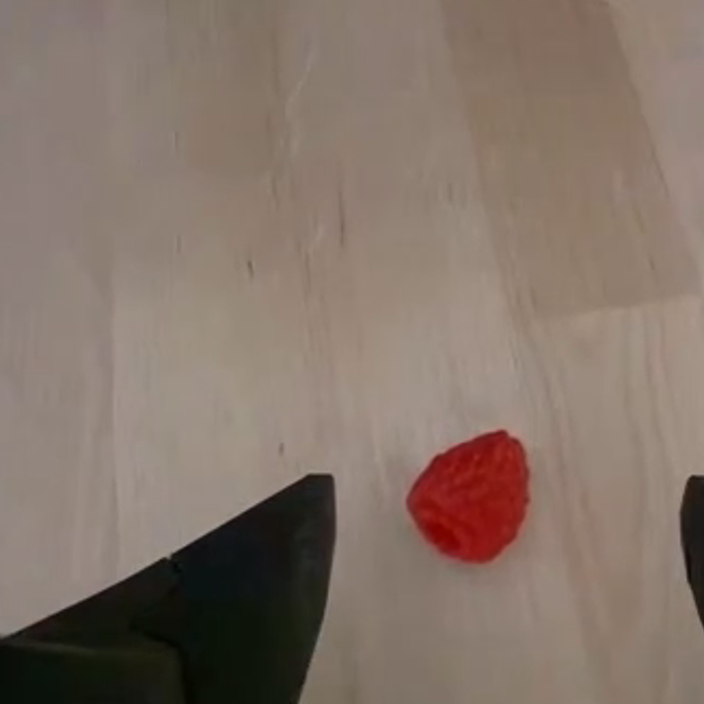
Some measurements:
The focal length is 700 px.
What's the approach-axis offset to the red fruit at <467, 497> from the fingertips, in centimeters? 2.1 cm.
